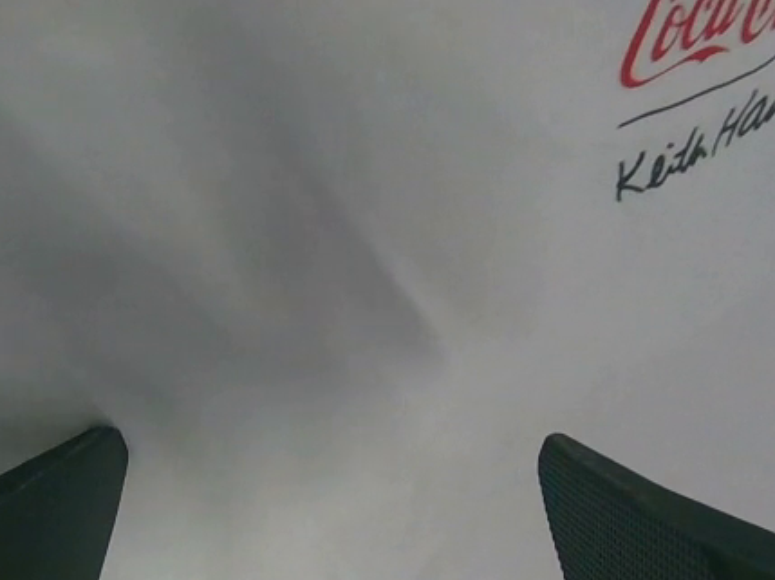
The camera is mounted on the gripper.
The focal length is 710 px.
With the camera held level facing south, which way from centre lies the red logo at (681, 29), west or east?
west
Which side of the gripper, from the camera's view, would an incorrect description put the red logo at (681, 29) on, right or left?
left
